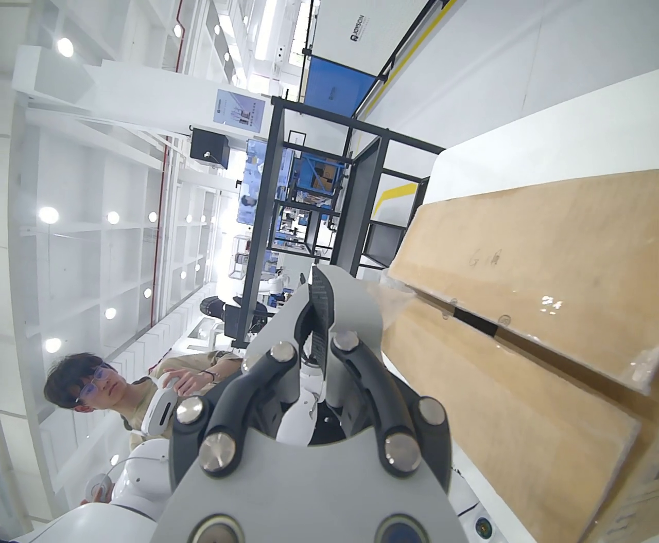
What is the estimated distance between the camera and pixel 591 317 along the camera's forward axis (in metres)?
0.136

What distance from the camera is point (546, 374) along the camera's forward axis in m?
0.158

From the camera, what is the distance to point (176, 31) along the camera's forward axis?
370.6 cm

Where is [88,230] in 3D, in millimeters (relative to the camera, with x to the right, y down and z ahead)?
(-3296, -477, 3392)

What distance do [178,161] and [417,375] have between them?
17.188 feet

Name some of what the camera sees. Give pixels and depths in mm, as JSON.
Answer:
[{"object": "box", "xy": [514, 411], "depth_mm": 174}]

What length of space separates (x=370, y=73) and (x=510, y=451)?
286.1 centimetres

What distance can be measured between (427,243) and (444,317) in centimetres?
10.1

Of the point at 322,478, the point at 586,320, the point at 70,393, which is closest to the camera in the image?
the point at 322,478

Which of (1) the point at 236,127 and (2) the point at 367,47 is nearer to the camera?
(2) the point at 367,47

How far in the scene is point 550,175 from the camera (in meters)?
0.320

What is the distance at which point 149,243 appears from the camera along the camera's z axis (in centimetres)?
453.7

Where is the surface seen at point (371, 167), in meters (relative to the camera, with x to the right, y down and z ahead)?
(0.153, -0.296, 0.761)

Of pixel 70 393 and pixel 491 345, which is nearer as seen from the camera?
pixel 491 345

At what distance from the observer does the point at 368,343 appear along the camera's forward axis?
0.090 metres

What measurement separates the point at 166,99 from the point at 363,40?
7.596 ft

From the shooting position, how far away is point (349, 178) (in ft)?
3.294

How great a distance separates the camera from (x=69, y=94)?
246.7cm
